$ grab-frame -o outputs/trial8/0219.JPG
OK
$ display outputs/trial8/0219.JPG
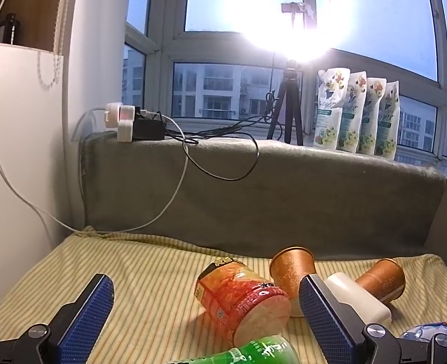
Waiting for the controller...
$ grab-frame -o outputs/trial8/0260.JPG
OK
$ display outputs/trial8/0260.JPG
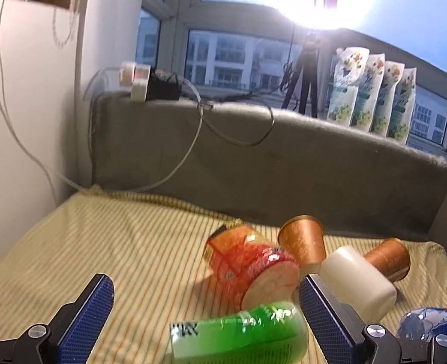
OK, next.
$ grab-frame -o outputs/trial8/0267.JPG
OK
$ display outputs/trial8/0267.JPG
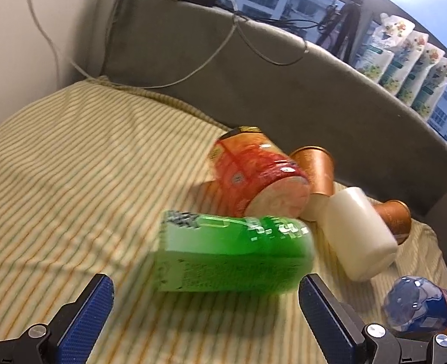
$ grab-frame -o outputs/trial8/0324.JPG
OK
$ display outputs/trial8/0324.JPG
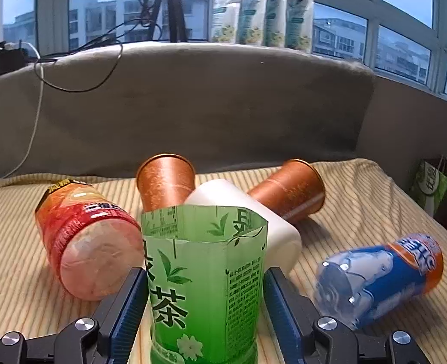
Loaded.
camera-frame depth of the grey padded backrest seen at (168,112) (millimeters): 402
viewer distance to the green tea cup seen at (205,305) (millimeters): 96
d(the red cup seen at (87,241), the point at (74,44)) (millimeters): 1144
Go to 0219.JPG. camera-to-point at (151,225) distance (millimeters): 511
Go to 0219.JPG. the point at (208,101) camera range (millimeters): 1235
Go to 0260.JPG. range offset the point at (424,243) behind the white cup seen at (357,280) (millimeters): 184
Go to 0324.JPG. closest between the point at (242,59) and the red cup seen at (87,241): red cup seen at (87,241)
